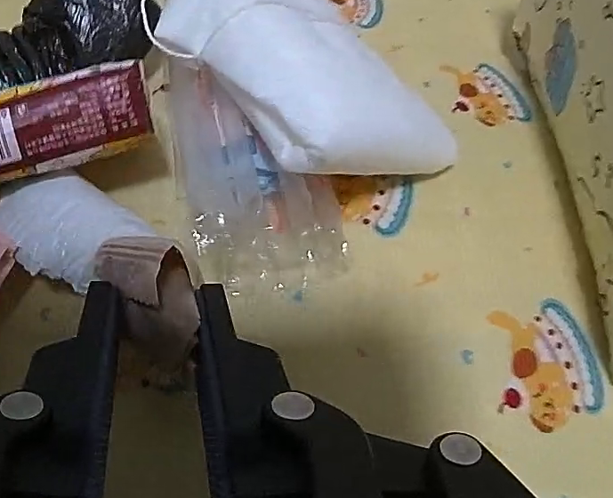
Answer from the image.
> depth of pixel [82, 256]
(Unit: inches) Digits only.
5.1
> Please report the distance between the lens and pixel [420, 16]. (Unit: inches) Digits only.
9.6
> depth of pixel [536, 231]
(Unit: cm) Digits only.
17.2
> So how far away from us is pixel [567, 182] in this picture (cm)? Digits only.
18.6
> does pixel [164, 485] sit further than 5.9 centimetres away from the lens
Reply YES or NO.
YES
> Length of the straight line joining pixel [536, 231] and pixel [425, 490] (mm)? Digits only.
119
